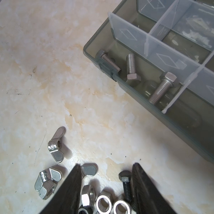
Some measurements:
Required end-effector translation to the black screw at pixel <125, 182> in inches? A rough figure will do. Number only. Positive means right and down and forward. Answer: (+1, +3, +2)
